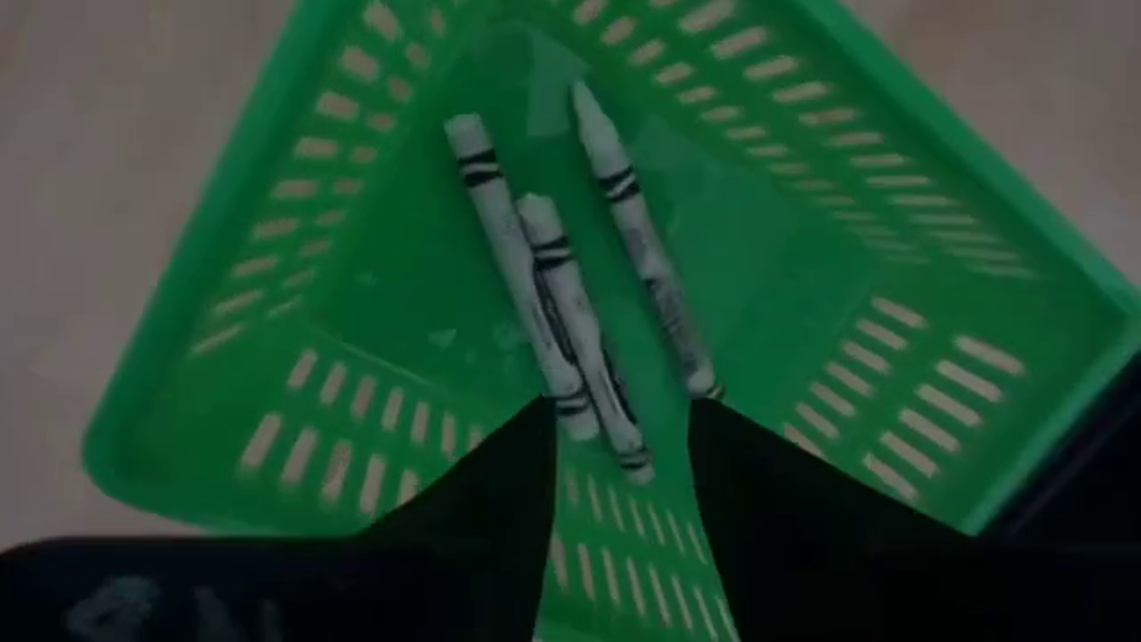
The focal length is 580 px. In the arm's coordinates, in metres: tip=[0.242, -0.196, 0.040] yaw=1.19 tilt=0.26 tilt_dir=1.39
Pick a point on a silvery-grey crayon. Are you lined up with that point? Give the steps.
Silvery-grey crayon: pixel (557, 264)
Spot straight below the gripper: (579, 364)
Error right in the picture ≈ -0.006 m
Error up in the picture ≈ 0.025 m
Picture right, in the arm's axes = (cos(yaw), sin(yaw)) = (cos(1.19), sin(1.19)) = (0.372, 0.928)
Picture up, in the arm's axes = (-sin(yaw), cos(yaw)) = (-0.928, 0.372)
Move = error right × picture right + error up × picture up = -0.006 × (0.372, 0.928) + 0.025 × (-0.928, 0.372) = (-0.025, 0.004) m
New position = tip + move = (0.242, -0.196) + (-0.025, 0.004) = (0.217, -0.192) m
Distance to move = √((-0.025)² + 0.004²) = 0.025 m
Lined up (within 0.02 m)? 0.025 ≥ 0.02, so no
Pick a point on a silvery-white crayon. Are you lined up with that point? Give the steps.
Silvery-white crayon: pixel (469, 139)
Spot straight below the gripper: (579, 364)
Error right in the picture ≈ -0.024 m
Error up in the picture ≈ 0.053 m
Picture right, in the arm's axes = (cos(yaw), sin(yaw)) = (cos(1.19), sin(1.19)) = (0.372, 0.928)
Picture up, in the arm's axes = (-sin(yaw), cos(yaw)) = (-0.928, 0.372)
Move = error right × picture right + error up × picture up = -0.024 × (0.372, 0.928) + 0.053 × (-0.928, 0.372) = (-0.058, -0.003) m
New position = tip + move = (0.242, -0.196) + (-0.058, -0.003) = (0.184, -0.199) m
Distance to move = √((-0.058)² + (-0.003)²) = 0.058 m
Lined up (within 0.02 m)? 0.058 ≥ 0.02, so no
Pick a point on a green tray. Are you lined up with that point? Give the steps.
Green tray: pixel (917, 318)
Spot straight below the gripper: (579, 364)
Error right in the picture ≈ 0.079 m
Error up in the picture ≈ 0.011 m
Picture right, in the arm's axes = (cos(yaw), sin(yaw)) = (cos(1.19), sin(1.19)) = (0.372, 0.928)
Picture up, in the arm's axes = (-sin(yaw), cos(yaw)) = (-0.928, 0.372)
Move = error right × picture right + error up × picture up = 0.079 × (0.372, 0.928) + 0.011 × (-0.928, 0.372) = (0.019, 0.077) m
New position = tip + move = (0.242, -0.196) + (0.019, 0.077) = (0.261, -0.119) m
Distance to move = √(0.019² + 0.077²) = 0.079 m
Lined up (within 0.02 m)? 0.079 ≥ 0.02, so no
